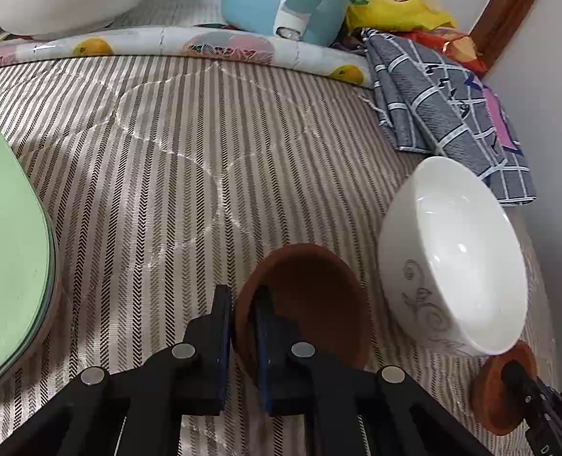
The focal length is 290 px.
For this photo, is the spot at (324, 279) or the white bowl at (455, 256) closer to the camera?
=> The spot at (324, 279), by the look of it.
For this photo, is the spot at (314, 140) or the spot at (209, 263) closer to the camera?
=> The spot at (209, 263), by the look of it.
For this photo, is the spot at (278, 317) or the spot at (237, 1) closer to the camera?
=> The spot at (278, 317), by the look of it.
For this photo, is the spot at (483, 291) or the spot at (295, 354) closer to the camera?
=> The spot at (295, 354), by the look of it.
